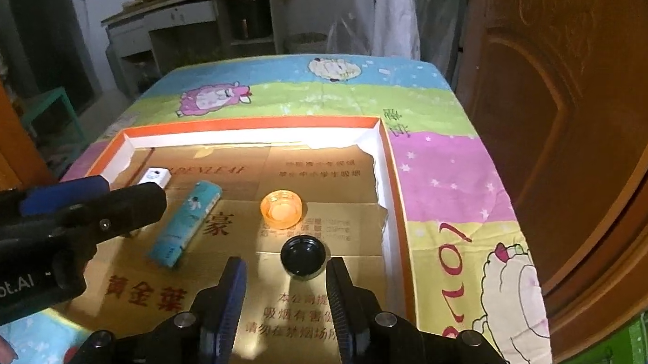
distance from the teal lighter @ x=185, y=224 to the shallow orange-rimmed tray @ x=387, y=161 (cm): 17.1
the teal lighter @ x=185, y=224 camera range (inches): 8.3
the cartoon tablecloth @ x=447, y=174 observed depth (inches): 9.8
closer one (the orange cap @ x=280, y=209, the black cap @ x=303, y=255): black cap
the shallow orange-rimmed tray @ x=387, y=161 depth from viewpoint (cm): 23.0
